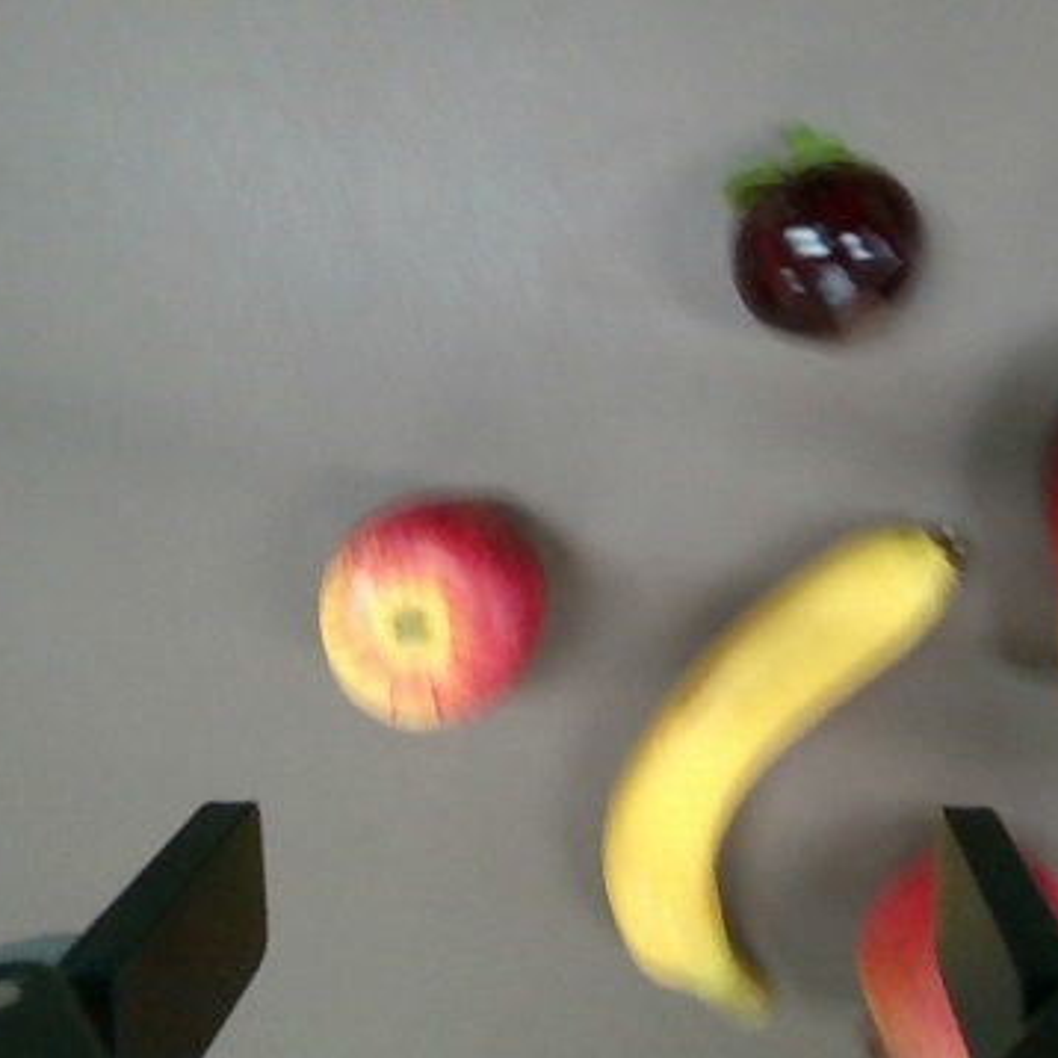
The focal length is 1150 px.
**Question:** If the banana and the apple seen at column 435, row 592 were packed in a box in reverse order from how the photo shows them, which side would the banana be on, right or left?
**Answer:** left

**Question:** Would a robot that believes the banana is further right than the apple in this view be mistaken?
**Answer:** no

